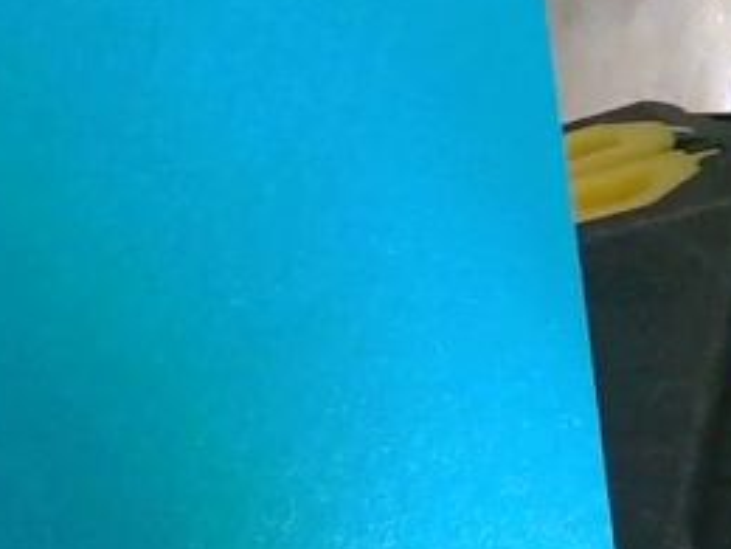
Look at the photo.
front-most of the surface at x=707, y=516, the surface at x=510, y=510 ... The surface at x=510, y=510
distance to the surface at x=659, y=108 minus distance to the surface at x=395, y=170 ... 3 inches
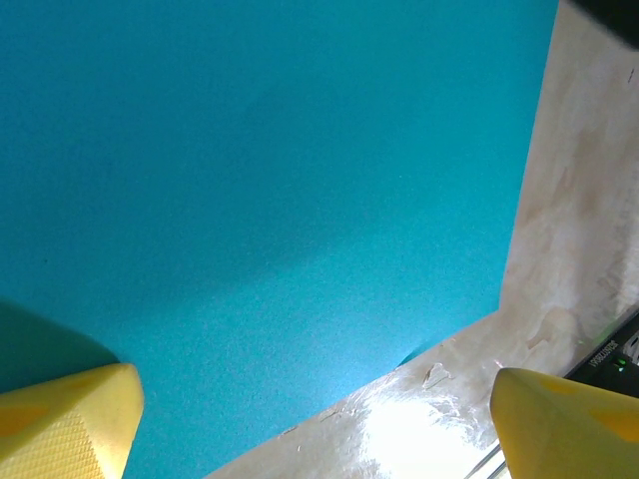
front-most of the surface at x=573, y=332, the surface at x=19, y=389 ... The surface at x=19, y=389
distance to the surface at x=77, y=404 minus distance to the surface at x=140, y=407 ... -1 inch
